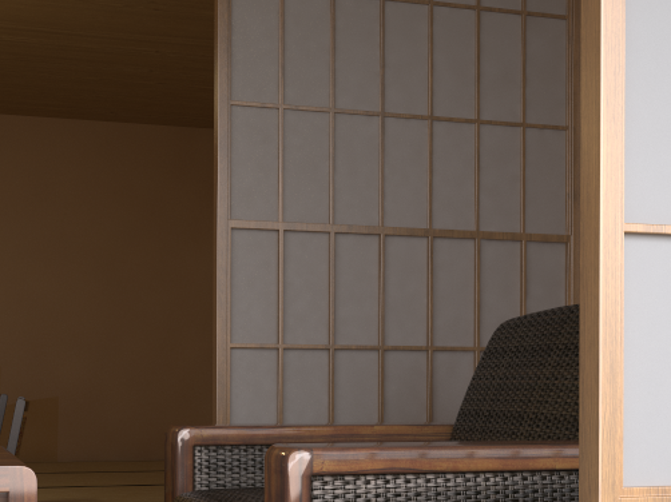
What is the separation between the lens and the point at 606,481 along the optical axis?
4.12 ft

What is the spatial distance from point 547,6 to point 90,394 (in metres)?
5.18

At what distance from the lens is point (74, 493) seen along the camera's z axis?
618 cm

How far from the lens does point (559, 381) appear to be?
86.6 inches

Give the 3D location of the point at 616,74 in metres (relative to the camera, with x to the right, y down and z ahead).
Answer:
(0.30, -0.19, 1.31)

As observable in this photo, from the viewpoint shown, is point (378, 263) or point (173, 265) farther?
point (173, 265)

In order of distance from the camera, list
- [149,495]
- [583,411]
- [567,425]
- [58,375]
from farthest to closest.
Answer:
[58,375] → [149,495] → [567,425] → [583,411]

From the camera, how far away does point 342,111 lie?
3.01 m

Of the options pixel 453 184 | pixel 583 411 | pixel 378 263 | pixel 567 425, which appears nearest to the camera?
pixel 583 411

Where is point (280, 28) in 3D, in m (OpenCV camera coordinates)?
(-0.14, -0.54, 2.98)

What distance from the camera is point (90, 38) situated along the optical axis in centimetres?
666

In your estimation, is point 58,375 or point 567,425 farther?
point 58,375

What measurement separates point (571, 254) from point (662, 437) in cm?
65

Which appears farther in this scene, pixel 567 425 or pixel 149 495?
pixel 149 495

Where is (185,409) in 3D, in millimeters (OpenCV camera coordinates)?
(-1125, 1183, 8771)

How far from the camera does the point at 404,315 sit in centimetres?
366

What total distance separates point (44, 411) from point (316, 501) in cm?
711

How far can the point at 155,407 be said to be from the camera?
28.5ft

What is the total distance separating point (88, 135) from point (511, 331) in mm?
6680

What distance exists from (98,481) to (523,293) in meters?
4.41

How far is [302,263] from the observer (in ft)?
10.4

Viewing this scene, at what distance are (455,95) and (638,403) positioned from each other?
1244 millimetres

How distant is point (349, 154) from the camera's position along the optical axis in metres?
3.69
